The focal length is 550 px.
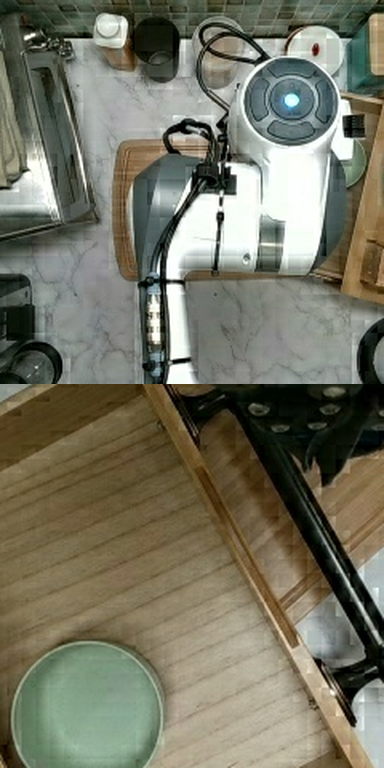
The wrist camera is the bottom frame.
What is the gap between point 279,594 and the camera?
46.8 cm

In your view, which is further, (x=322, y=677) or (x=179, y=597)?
(x=179, y=597)

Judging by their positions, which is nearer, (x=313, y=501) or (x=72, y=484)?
(x=313, y=501)

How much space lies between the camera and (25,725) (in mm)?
426

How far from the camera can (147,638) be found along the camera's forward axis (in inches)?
18.05

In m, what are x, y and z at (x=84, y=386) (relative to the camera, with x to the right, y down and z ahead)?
(-0.079, -0.140, 0.409)

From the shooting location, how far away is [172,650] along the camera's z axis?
457 millimetres

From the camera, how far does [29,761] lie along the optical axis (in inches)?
16.46

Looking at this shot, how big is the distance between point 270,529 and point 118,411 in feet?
0.534

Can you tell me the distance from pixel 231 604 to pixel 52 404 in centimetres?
20.8

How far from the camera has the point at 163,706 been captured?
1.410ft

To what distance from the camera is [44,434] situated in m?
0.445

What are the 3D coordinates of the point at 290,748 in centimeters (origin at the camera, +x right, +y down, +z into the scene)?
(8.0, 14.1, 44.9)

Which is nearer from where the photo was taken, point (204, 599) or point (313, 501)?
point (313, 501)

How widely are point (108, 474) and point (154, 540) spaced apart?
6.8cm

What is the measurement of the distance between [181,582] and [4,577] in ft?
0.487

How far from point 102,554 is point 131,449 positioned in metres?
0.092

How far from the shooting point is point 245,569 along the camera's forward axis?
37.2cm

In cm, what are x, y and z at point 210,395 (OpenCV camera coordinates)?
(1.3, -13.3, 40.6)

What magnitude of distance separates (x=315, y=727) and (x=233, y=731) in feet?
0.220

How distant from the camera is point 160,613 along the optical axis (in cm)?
45.8
